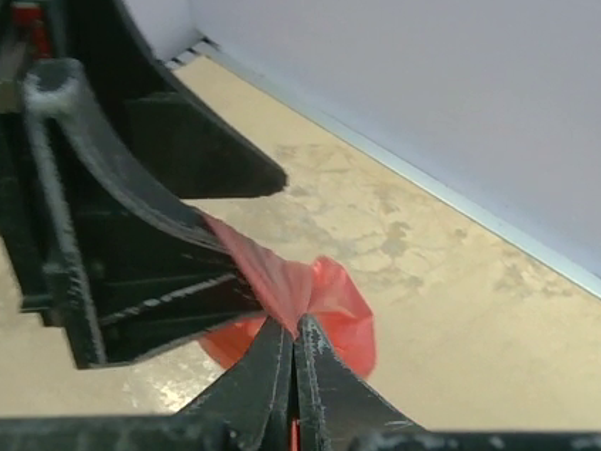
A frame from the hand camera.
Operator: which one closer to camera, the spot at pixel <114, 105> or the spot at pixel <354, 269>? Tell me briefly.
Robot: Should be the spot at pixel <114, 105>.
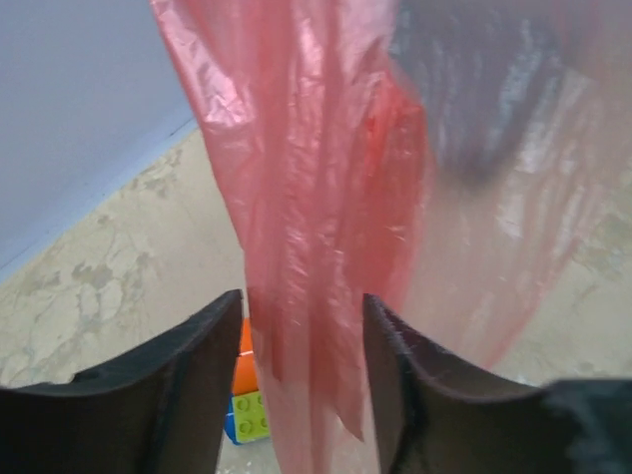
Operator: which one closer to camera, the spot at pixel <261, 428> or the spot at pixel <265, 166>? Tell me briefly.
Robot: Should be the spot at pixel <265, 166>.
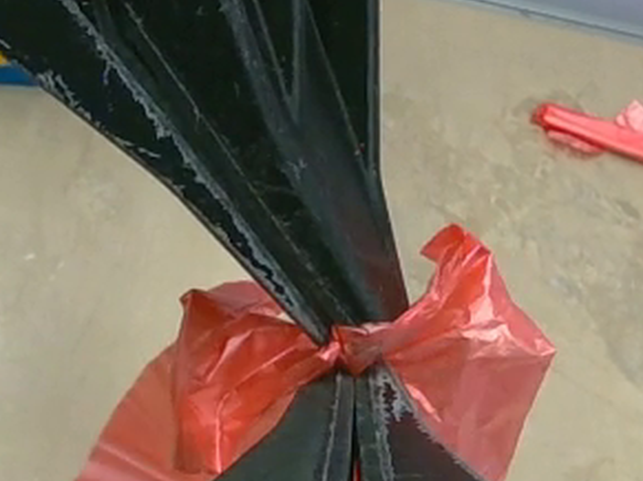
Operator: which one closer to camera, the spot at pixel <60, 464> or the spot at pixel <16, 142>? Tell me briefly.
Robot: Should be the spot at pixel <60, 464>.
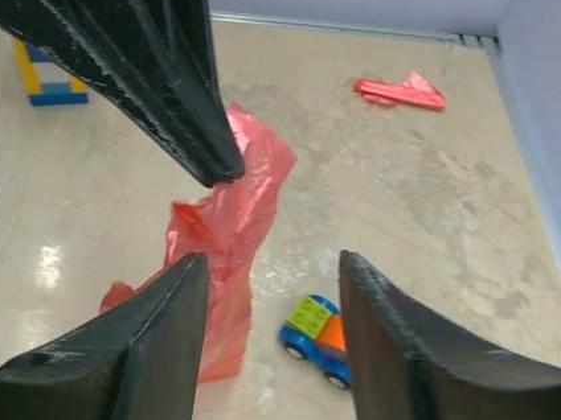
Operator: which one closer to camera, the spot at pixel <458, 156> or the spot at pixel <134, 329>? Tell me briefly.
Robot: Should be the spot at pixel <134, 329>.
